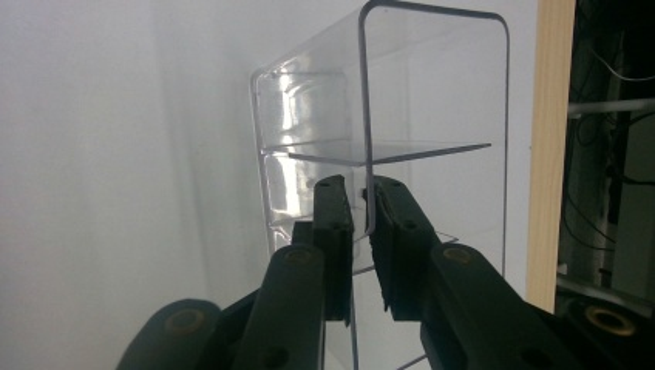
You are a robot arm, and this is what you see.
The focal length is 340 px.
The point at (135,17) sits 6 in from the camera.
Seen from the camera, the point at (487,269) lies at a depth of 3 in.
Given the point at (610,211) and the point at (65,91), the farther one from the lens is the point at (610,211).
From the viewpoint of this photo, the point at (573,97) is 55 in away.
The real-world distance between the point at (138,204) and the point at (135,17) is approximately 3 in.
